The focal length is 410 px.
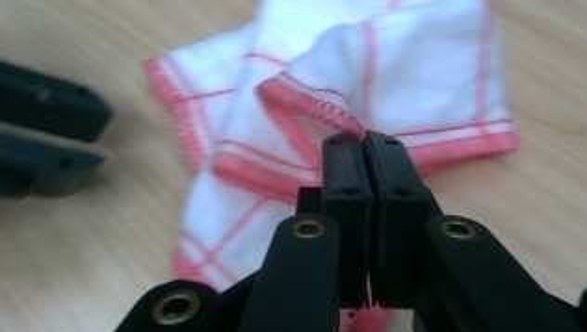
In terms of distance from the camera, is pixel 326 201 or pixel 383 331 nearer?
pixel 326 201

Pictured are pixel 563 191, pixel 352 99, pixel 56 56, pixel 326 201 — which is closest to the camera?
pixel 326 201

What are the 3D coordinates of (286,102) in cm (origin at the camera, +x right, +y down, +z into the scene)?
(-0.2, -1.8, 11.5)

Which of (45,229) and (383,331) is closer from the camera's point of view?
(383,331)

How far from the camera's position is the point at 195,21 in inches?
8.32

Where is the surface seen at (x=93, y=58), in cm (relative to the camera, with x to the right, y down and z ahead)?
(-9.7, -5.3, 20.1)

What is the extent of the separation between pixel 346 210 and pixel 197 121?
0.100 m

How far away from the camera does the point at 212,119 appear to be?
162 mm

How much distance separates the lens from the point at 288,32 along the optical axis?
0.156m

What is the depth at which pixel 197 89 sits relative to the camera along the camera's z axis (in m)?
0.169

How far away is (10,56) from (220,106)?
4.73 inches

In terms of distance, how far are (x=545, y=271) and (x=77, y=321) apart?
16.4cm

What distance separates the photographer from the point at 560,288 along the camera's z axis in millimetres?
139

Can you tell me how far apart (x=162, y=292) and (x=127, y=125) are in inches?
5.27

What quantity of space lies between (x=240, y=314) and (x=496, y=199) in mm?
127

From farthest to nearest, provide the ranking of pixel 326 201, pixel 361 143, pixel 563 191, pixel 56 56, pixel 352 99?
1. pixel 56 56
2. pixel 563 191
3. pixel 352 99
4. pixel 361 143
5. pixel 326 201

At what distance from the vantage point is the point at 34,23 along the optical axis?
0.216 meters

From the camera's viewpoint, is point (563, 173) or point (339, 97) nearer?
point (339, 97)

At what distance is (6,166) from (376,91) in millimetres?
119

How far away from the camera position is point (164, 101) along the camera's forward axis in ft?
0.612

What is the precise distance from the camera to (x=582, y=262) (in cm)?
14.3

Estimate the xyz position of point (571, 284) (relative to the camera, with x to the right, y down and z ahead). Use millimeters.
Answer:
(99, 43, 139)

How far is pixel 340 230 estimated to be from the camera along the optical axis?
3.11 inches
